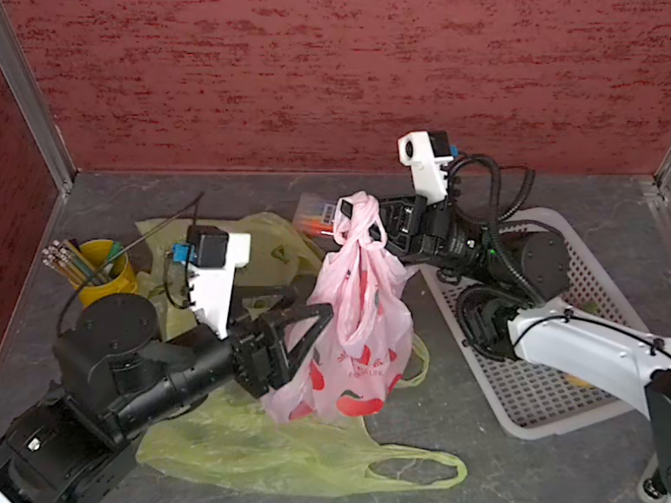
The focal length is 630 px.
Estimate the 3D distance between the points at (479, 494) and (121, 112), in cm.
87.9
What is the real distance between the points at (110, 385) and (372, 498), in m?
0.515
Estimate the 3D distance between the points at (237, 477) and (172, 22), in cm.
69.9
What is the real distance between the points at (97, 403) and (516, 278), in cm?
35.9
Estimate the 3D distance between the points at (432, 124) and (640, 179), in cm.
43.4
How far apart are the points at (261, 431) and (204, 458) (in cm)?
8.7
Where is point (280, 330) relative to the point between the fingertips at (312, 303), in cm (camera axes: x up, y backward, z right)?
-1.4, 7.8, -2.3
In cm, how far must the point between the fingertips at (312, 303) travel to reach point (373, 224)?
9.7
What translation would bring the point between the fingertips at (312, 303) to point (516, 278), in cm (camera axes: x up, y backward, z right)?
2.8, 4.9, 18.5
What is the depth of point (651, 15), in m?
0.997
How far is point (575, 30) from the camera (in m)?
1.015
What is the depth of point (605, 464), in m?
0.885
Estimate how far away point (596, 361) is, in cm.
57.1
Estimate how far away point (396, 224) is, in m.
0.643
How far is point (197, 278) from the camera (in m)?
0.525
